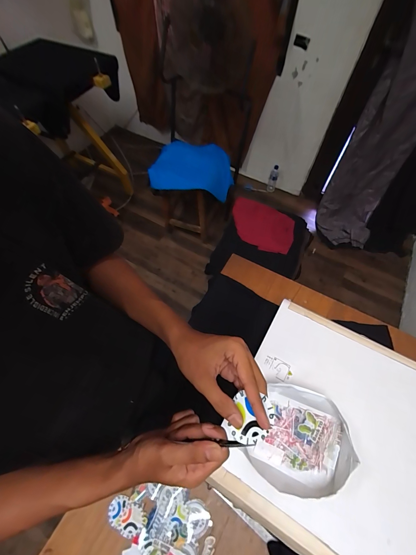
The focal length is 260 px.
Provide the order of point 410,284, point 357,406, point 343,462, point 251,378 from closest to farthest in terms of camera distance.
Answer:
point 251,378, point 343,462, point 357,406, point 410,284

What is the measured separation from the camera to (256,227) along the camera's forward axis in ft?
3.869

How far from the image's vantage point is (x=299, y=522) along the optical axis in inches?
16.41

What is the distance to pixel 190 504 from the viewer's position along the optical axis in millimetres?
556

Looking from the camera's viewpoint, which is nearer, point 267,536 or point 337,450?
point 337,450

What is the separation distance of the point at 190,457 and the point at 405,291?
195.8cm

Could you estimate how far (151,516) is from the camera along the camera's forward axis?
54.4cm

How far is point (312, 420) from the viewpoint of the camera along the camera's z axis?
0.472 meters

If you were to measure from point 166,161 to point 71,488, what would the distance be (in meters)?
1.545

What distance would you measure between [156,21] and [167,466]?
6.595 ft

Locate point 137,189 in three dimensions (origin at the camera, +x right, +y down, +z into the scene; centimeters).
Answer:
(-58.5, -73.3, 212.5)

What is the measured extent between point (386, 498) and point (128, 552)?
505 mm

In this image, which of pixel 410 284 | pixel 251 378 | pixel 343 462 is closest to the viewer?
pixel 251 378

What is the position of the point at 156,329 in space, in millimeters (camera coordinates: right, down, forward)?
(-76, 76, 376)

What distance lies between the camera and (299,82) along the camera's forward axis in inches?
60.89

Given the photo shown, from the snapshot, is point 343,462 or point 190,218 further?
point 190,218

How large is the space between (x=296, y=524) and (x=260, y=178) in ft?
7.130

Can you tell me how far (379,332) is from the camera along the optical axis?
76.2 cm

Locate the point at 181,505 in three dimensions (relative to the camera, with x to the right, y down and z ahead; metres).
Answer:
(-0.056, 0.489, 0.550)

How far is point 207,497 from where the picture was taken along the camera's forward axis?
1.845 ft

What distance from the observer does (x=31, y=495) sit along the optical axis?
12.09 inches

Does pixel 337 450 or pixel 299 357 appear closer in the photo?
pixel 337 450

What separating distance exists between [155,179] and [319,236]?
123.9 centimetres
